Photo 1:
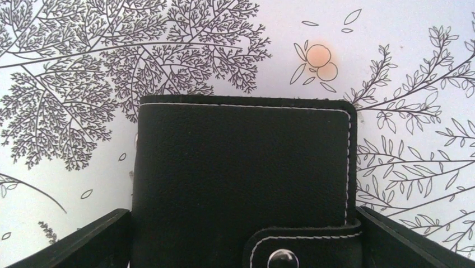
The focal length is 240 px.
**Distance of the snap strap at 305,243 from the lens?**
approx. 7.4 centimeters

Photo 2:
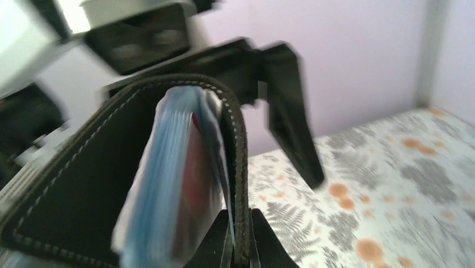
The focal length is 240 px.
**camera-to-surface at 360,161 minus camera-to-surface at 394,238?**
approx. 17.0 centimeters

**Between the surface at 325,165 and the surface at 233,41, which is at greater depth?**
the surface at 325,165

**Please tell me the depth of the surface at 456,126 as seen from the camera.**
approx. 60.1 centimeters

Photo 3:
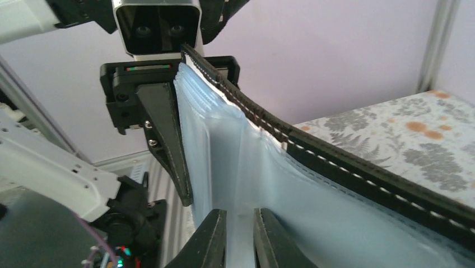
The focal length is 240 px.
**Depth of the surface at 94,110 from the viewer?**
approx. 62.2 centimeters

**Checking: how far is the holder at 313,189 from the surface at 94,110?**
approx. 68.6 centimeters

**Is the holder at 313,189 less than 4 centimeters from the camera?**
no

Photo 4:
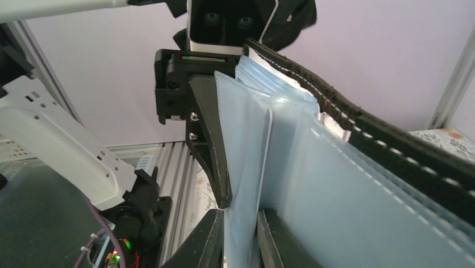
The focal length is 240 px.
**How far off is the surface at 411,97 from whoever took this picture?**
approx. 64.3 centimeters

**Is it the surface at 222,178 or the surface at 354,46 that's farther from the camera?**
the surface at 354,46

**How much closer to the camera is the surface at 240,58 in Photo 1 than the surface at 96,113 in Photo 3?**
52.6 centimeters

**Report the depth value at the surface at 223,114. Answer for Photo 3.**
approx. 8.3 centimeters

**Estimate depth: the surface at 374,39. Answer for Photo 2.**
approx. 61.5 centimeters

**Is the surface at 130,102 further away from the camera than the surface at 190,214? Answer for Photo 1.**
yes

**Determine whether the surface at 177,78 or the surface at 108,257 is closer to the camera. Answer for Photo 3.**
the surface at 177,78

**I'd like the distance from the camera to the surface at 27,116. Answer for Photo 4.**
approx. 27.1 centimeters

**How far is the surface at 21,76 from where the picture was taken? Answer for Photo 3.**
approx. 55.0 centimeters

